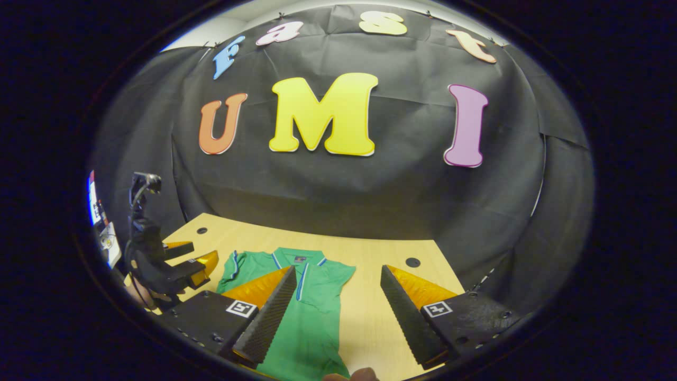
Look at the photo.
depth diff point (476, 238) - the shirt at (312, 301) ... 150 mm
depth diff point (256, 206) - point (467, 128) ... 253 mm
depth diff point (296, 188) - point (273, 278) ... 443 mm
